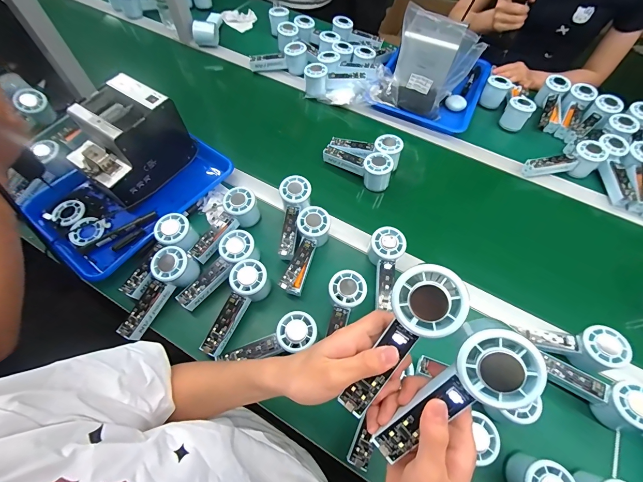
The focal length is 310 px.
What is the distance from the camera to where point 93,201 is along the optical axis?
0.609 metres

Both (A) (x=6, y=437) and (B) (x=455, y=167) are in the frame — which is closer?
(A) (x=6, y=437)

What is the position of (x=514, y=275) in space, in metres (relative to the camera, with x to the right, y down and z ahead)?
(0.607, 0.110, 0.975)

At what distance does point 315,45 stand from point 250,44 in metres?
0.237

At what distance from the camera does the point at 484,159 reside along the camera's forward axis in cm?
72.6

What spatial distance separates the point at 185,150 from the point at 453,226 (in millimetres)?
843

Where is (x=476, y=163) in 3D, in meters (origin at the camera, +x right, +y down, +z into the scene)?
(0.480, -0.239, 0.958)

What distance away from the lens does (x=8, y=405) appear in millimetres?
190

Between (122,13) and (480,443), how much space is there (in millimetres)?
1510

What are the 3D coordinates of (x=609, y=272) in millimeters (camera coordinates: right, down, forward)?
(754, 82, 811)

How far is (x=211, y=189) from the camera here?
619 millimetres

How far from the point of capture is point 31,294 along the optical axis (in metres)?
0.552

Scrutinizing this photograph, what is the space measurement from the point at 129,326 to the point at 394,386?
40.1 centimetres

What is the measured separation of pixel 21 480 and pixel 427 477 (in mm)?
259

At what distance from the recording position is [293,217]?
55.1cm

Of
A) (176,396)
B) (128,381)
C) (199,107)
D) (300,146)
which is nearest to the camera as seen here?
(128,381)

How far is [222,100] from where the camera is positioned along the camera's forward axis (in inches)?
51.50

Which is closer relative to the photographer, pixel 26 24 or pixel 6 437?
pixel 6 437

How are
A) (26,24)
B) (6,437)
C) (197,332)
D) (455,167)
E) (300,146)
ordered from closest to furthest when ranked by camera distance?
1. (6,437)
2. (197,332)
3. (26,24)
4. (455,167)
5. (300,146)

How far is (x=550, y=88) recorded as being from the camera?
2.536 feet

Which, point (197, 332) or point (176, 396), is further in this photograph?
point (197, 332)

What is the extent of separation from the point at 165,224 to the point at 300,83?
60.1 cm

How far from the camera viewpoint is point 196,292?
49.1cm
